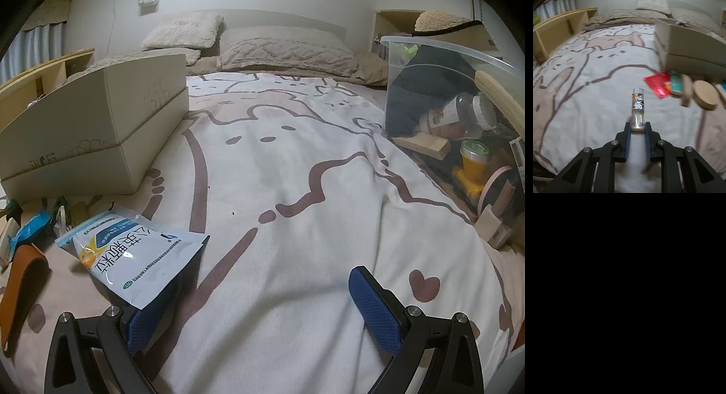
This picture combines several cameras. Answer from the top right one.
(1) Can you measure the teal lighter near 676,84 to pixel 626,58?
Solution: 165 millimeters
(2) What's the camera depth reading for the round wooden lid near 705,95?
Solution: 130 millimeters
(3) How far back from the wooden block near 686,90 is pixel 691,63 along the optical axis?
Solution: 38 millimeters
